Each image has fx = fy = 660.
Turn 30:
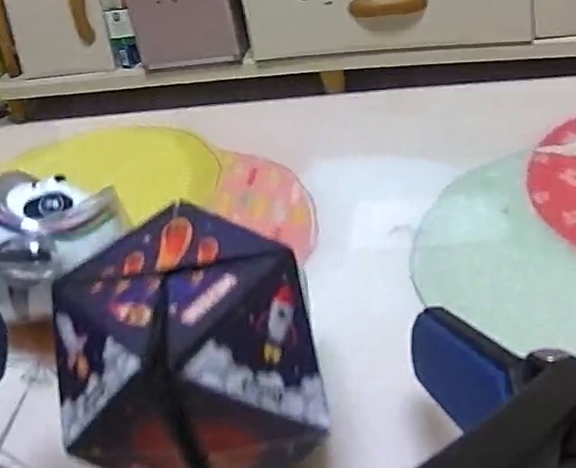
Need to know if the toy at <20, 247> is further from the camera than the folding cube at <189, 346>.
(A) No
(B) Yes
B
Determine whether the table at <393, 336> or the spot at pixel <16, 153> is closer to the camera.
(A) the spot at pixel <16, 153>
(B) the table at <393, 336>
B
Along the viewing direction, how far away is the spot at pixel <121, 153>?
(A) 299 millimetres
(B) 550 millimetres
A
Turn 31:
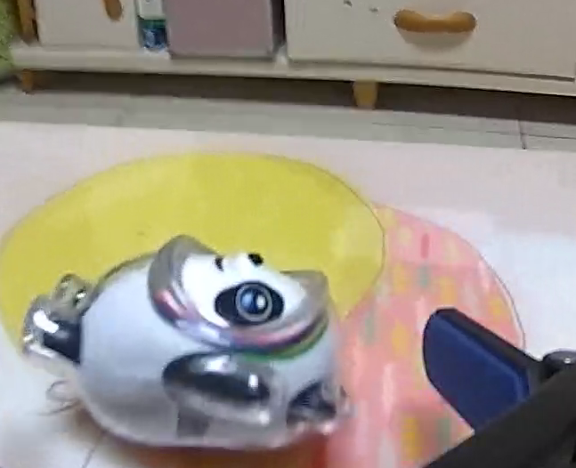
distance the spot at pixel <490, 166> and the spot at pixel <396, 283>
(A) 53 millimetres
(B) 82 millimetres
B
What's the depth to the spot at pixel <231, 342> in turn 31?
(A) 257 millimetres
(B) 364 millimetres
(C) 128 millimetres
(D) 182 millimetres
C
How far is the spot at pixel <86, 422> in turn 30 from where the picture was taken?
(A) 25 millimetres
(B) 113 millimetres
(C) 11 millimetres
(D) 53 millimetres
B
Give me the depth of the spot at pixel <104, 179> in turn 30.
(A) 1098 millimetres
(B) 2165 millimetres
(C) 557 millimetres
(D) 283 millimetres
D
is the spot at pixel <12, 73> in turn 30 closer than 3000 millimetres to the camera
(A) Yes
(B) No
A
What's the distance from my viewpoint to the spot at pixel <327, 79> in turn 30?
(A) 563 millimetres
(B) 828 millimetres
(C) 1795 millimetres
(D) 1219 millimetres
D
